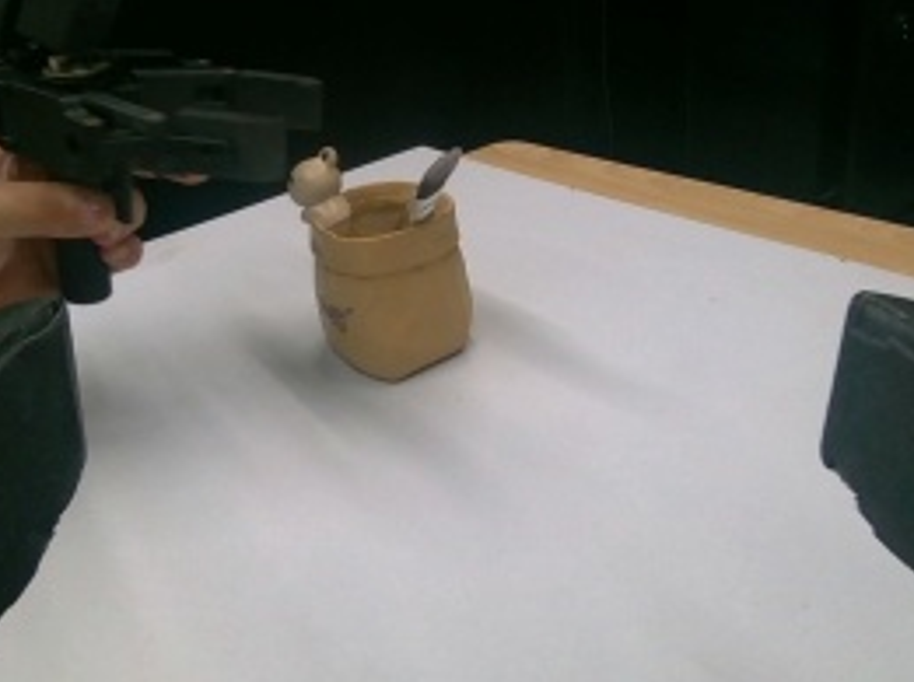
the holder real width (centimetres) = 7
